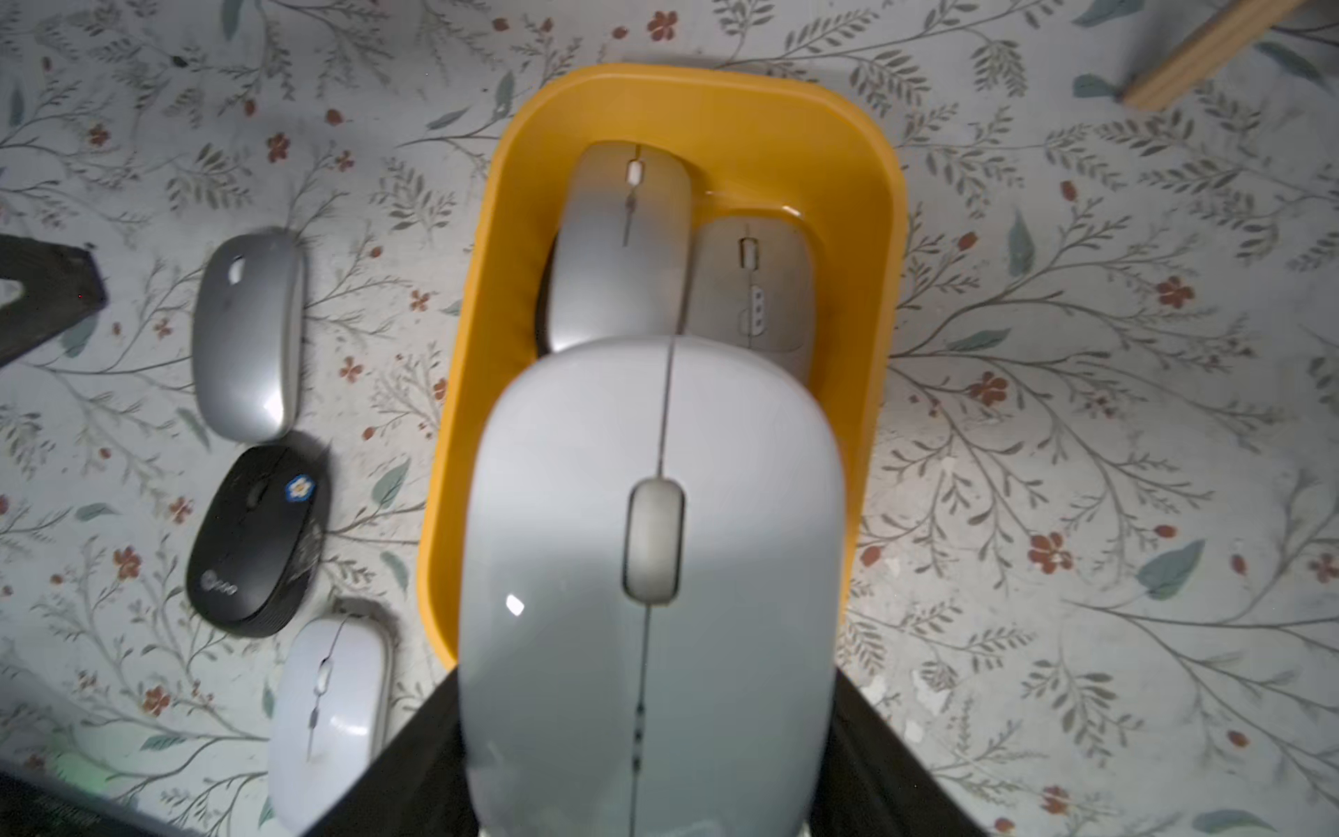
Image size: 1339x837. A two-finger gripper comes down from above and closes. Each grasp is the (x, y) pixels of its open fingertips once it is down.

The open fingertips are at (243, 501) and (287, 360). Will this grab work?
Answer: No

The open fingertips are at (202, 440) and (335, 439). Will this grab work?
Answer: Yes

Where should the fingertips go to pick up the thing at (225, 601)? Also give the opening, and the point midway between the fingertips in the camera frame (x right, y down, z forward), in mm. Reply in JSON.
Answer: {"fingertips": [[206, 439], [317, 428]], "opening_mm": 72, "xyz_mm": [-224, 13, 271]}

